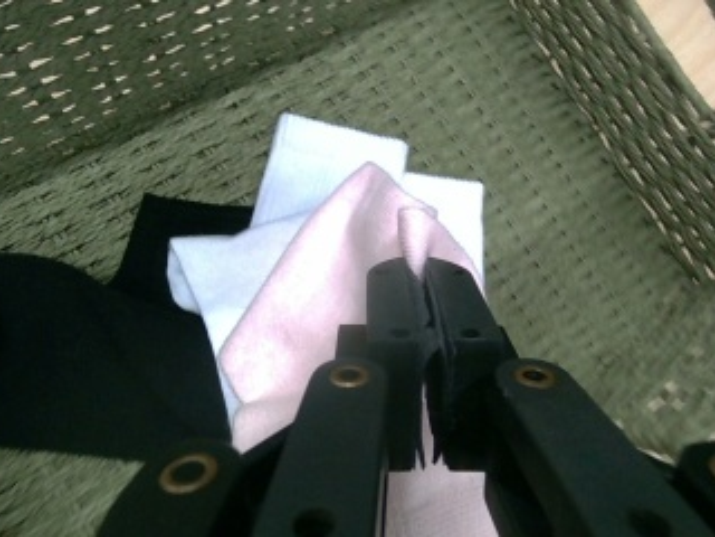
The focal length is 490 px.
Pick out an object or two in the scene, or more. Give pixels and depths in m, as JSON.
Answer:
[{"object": "pink cloth", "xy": [322, 294], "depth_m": 0.153}]

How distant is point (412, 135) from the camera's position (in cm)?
28.0

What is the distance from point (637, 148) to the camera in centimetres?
28.5

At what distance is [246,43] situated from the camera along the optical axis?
25.0cm

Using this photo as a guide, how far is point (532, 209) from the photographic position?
0.942ft

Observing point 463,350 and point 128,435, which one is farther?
point 128,435

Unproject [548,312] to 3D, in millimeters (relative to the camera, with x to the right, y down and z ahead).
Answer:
(110, 25, 275)

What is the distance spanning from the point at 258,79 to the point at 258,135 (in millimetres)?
33

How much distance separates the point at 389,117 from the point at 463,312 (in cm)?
21.4

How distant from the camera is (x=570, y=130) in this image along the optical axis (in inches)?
11.97

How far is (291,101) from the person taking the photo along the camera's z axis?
10.55 inches

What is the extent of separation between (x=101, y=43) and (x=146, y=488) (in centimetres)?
20.2

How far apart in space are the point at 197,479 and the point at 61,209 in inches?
8.66

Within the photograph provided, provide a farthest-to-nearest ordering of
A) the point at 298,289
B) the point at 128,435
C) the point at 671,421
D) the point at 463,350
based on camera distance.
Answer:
the point at 128,435, the point at 671,421, the point at 298,289, the point at 463,350

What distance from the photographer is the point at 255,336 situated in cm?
15.5

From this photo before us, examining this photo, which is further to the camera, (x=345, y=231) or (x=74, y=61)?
(x=74, y=61)

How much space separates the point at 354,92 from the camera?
278 mm

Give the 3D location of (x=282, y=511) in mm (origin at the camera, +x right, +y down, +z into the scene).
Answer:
(-8, 25, 49)
